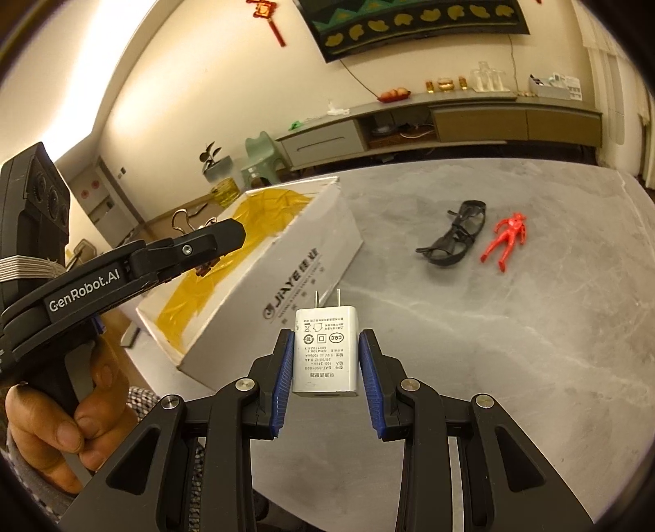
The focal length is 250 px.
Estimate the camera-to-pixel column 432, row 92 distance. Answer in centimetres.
approx. 125.4 cm
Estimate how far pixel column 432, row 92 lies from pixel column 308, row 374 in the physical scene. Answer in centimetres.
approx. 183.5 cm
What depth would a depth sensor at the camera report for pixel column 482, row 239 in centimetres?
approx. 30.9 cm
